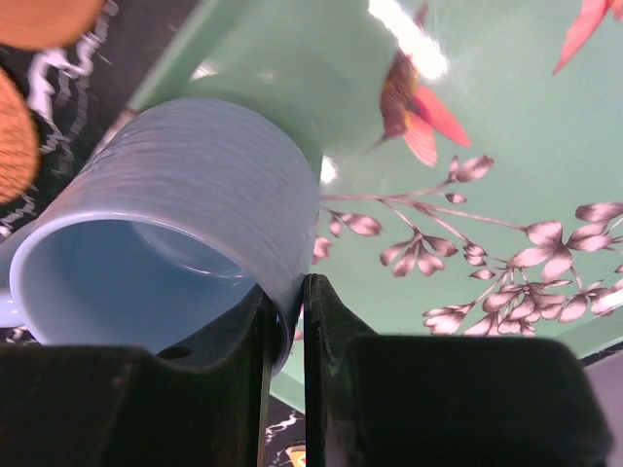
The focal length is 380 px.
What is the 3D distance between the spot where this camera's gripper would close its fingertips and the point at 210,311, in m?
0.055

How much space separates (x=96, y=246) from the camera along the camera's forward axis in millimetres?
154

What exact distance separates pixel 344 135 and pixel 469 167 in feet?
0.223

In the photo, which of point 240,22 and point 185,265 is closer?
point 240,22

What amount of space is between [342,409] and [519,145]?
0.624 feet

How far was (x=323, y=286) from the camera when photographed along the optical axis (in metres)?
0.125

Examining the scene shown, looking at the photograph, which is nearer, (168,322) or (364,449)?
(364,449)

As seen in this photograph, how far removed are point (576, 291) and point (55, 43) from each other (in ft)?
1.051

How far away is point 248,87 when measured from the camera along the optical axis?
18.1 centimetres

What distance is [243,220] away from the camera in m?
0.115

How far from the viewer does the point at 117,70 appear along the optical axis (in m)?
0.183

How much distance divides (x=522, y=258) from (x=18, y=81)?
0.290 metres

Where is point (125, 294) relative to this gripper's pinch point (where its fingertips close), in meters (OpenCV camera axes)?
(-0.072, 0.008, 0.014)

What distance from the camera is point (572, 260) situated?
0.755ft

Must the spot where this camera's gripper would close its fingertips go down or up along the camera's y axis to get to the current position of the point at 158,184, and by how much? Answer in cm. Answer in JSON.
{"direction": "up", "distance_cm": 3.2}

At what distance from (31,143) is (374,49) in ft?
0.599

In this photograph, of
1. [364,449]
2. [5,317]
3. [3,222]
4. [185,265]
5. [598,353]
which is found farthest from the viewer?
[598,353]

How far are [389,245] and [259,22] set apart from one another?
0.136 metres

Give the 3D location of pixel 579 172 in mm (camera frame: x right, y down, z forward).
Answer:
(140, -34, 198)

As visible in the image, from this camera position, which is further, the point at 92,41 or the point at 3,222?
the point at 3,222

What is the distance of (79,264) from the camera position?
144mm

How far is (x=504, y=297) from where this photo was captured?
9.81 inches

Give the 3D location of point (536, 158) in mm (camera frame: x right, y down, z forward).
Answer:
(115, -40, 194)

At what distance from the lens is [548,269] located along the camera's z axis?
23.5cm

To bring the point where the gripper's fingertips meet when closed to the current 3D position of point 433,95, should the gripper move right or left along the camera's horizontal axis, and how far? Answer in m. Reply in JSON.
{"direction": "right", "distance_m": 0.065}

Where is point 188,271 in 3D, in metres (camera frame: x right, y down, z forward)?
(-0.063, 0.018, 0.195)

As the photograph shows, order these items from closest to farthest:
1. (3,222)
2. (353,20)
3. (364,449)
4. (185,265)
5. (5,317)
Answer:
(364,449), (5,317), (353,20), (185,265), (3,222)
